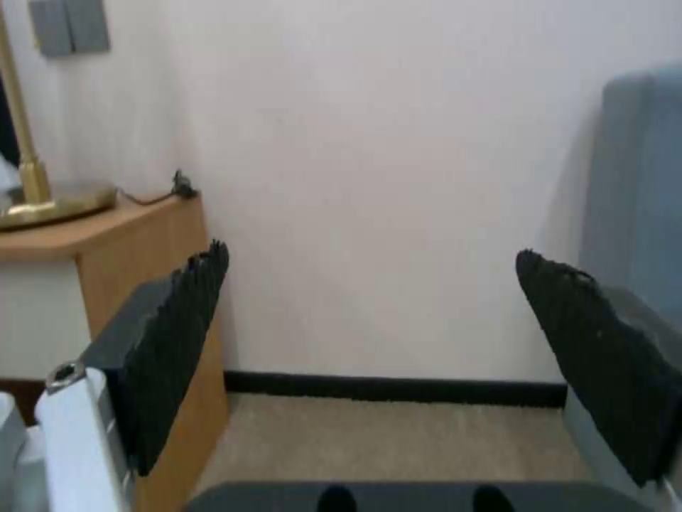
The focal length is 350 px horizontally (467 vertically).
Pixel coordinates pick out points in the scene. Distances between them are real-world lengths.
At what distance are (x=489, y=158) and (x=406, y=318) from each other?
0.336 metres

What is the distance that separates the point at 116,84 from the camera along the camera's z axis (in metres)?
0.816

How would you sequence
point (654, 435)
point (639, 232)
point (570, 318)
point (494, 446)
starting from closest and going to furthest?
point (654, 435)
point (570, 318)
point (639, 232)
point (494, 446)

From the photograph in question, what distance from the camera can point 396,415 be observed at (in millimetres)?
860

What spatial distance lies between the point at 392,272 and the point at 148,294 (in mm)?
760

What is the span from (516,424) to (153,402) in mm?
910

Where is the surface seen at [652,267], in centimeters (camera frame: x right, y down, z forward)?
(52.1, 1.5, 57.8)

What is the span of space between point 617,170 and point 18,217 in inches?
39.09

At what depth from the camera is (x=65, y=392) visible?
0.213 feet

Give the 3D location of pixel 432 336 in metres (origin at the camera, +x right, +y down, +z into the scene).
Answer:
(0.221, 0.149, 0.855)

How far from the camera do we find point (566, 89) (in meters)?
0.696

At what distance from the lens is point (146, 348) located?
0.077 meters

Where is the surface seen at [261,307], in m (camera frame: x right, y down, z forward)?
(-0.211, 0.101, 0.894)

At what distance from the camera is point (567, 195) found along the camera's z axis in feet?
2.431

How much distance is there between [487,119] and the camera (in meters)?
0.730

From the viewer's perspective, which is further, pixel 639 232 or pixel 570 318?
pixel 639 232

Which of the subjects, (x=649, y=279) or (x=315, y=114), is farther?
(x=315, y=114)

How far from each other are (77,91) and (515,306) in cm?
111.3

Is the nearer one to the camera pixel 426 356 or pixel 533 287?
pixel 533 287

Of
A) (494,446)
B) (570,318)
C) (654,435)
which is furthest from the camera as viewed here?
(494,446)

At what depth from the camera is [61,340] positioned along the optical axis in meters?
0.488

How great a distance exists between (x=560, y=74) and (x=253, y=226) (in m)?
0.709

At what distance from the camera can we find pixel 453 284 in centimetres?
81.9
